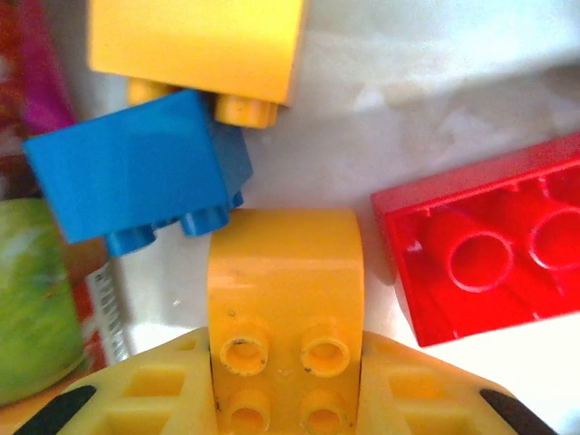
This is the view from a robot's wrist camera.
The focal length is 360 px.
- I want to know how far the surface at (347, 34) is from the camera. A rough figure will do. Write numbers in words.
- eight centimetres
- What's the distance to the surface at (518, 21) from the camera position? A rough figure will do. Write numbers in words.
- eight centimetres
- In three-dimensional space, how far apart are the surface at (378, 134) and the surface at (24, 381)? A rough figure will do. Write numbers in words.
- ten centimetres
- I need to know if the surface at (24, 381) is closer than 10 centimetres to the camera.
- yes
